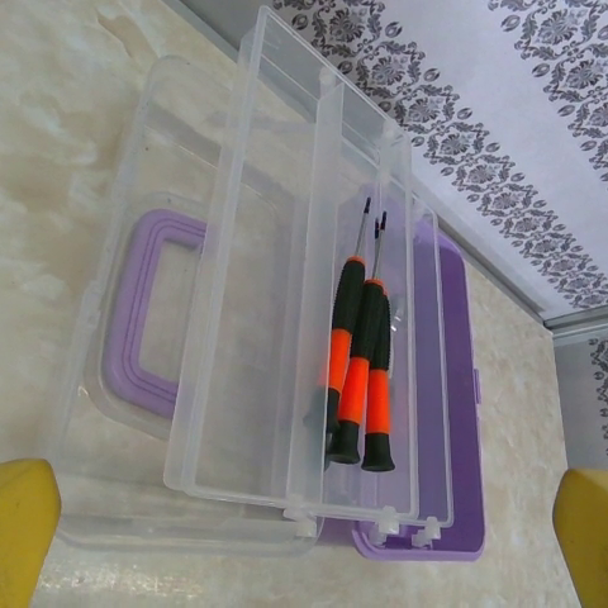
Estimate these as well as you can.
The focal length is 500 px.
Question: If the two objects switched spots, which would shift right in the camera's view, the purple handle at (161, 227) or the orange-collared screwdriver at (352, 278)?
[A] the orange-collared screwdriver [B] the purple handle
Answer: [B]

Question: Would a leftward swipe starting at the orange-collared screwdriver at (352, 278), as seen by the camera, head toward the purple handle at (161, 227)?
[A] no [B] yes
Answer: [B]

